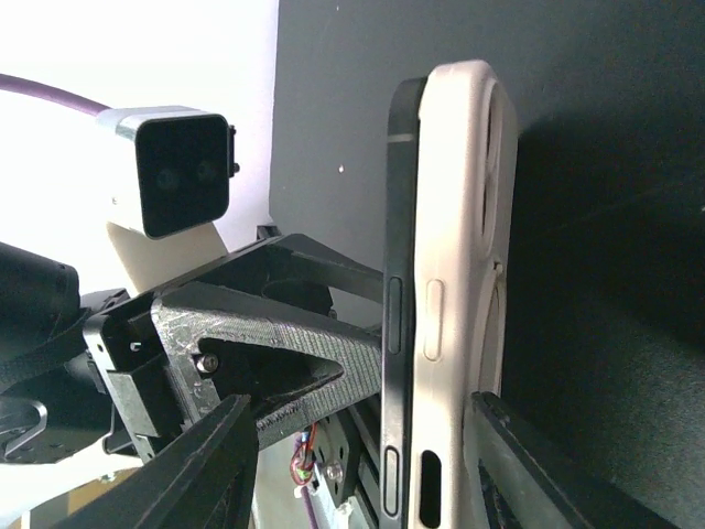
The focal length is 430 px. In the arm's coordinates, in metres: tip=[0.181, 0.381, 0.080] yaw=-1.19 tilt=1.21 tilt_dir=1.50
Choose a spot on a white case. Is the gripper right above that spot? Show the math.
White case: at (466, 115)
Spot straight below the gripper: (417, 406)
Error right in the picture ≈ 0.015 m
Error up in the picture ≈ 0.064 m
Picture right, in the arm's axes = (cos(yaw), sin(yaw)) = (cos(-1.19), sin(-1.19)) = (0.372, -0.928)
Picture up, in the arm's axes = (-sin(yaw), cos(yaw)) = (0.928, 0.372)
Move = error right * picture right + error up * picture up = 0.015 * (0.372, -0.928) + 0.064 * (0.928, 0.372) = (0.065, 0.010) m
Goal = tip + move = (0.181, 0.381) + (0.065, 0.010) = (0.246, 0.391) m
Length of the move = sqrt(0.065^2 + 0.010^2) = 0.066 m
Lined up (within 0.02 m)? 0.066 >= 0.02, so no
